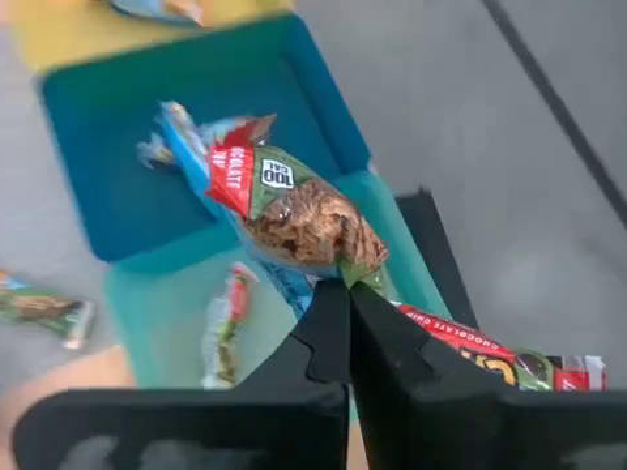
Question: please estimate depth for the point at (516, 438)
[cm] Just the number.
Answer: 3.6

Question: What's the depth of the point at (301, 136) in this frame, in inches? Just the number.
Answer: 18.0

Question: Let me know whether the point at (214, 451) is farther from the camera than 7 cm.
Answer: nope

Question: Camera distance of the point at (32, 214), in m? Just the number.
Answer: 0.383

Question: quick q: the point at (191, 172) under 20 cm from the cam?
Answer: nope

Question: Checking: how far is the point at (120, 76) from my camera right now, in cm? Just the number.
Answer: 39.3

